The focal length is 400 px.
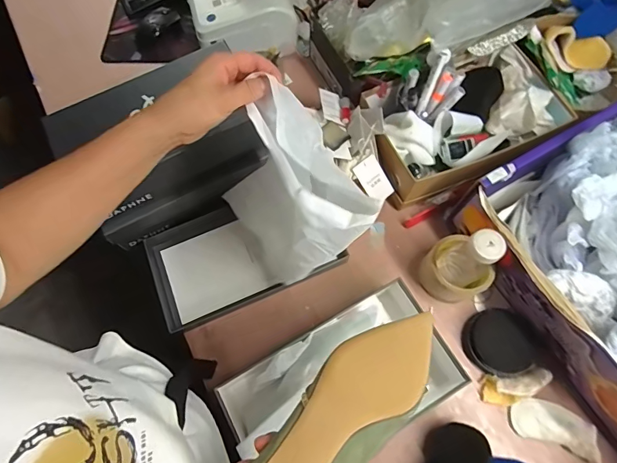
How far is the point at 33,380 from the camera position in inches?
9.69

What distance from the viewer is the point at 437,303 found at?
0.659 m

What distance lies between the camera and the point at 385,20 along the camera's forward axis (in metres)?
0.670

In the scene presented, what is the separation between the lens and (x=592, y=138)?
548mm

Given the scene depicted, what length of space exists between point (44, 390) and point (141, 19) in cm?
81.8

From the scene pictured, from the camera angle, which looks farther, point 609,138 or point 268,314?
point 268,314

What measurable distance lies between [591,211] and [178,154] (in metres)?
0.555

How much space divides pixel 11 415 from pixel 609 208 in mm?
665

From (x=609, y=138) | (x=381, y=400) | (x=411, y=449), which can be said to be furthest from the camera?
(x=411, y=449)

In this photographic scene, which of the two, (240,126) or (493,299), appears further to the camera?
(493,299)

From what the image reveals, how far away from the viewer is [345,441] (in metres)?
0.329

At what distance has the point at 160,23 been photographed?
0.823 metres

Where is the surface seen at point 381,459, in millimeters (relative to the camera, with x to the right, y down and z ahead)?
(99, 315, 594)

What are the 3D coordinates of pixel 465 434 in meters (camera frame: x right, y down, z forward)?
(0.207, 0.269, 0.573)

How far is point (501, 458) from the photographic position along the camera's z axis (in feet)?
1.941

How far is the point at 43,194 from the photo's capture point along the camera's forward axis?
1.154ft

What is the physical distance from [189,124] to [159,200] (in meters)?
0.274

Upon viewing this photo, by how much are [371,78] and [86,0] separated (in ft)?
3.194

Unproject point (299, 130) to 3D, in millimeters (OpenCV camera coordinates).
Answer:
(-11, -106, 404)

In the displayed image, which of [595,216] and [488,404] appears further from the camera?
[488,404]

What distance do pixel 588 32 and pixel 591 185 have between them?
0.370 m

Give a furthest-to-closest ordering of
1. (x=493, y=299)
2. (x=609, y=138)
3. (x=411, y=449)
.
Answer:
1. (x=493, y=299)
2. (x=411, y=449)
3. (x=609, y=138)

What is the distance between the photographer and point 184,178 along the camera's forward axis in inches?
23.36
